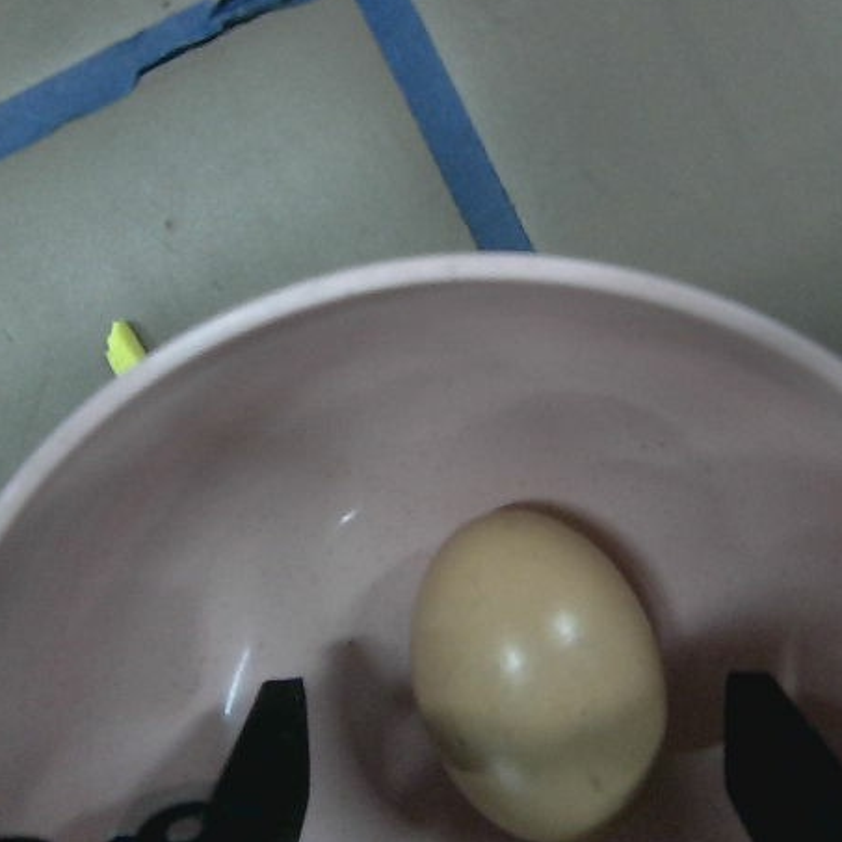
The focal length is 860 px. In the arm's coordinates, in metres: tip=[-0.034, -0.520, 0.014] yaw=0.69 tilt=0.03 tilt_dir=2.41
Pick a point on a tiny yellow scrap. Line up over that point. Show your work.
Tiny yellow scrap: at (121, 346)
Where the gripper would land: (512, 714)
Gap right in the image ≈ -0.076 m
Gap up in the image ≈ 0.069 m
Image right, in the arm's axes = (cos(yaw), sin(yaw)) = (cos(0.69), sin(0.69)) = (0.771, 0.637)
Image up, in the arm's axes = (-sin(yaw), cos(yaw)) = (-0.637, 0.771)
Move = gap right × image right + gap up × image up = -0.076 × (0.771, 0.637) + 0.069 × (-0.637, 0.771) = (-0.103, 0.005) m
Goal = tip + move = (-0.034, -0.520) + (-0.103, 0.005) = (-0.137, -0.515) m
Distance to move = √((-0.103)² + 0.005²) = 0.103 m
Lined up before moving (within 0.02 m)? 0.103 ≥ 0.02, so no
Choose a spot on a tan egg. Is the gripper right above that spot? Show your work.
Tan egg: at (538, 692)
Where the gripper would land: (512, 714)
Gap right in the image ≈ 0.003 m
Gap up in the image ≈ 0.012 m
Image right, in the arm's axes = (cos(yaw), sin(yaw)) = (cos(0.69), sin(0.69)) = (0.771, 0.637)
Image up, in the arm's axes = (-sin(yaw), cos(yaw)) = (-0.637, 0.771)
Move = gap right × image right + gap up × image up = 0.003 × (0.771, 0.637) + 0.012 × (-0.637, 0.771) = (-0.005, 0.011) m
Goal = tip + move = (-0.034, -0.520) + (-0.005, 0.011) = (-0.039, -0.509) m
Distance to move = √((-0.005)² + 0.011²) = 0.012 m
Lined up (within 0.02 m)? 0.012 < 0.02, so yes
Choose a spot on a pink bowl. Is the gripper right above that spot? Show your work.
Pink bowl: at (406, 441)
Where the gripper would land: (512, 714)
Gap right in the image ≈ -0.018 m
Gap up in the image ≈ 0.052 m
Image right, in the arm's axes = (cos(yaw), sin(yaw)) = (cos(0.69), sin(0.69)) = (0.771, 0.637)
Image up, in the arm's axes = (-sin(yaw), cos(yaw)) = (-0.637, 0.771)
Move = gap right × image right + gap up × image up = -0.018 × (0.771, 0.637) + 0.052 × (-0.637, 0.771) = (-0.047, 0.029) m
Goal = tip + move = (-0.034, -0.520) + (-0.047, 0.029) = (-0.081, -0.491) m
Distance to move = √((-0.047)² + 0.029²) = 0.055 m
Lined up (within 0.02 m)? 0.055 ≥ 0.02, so no
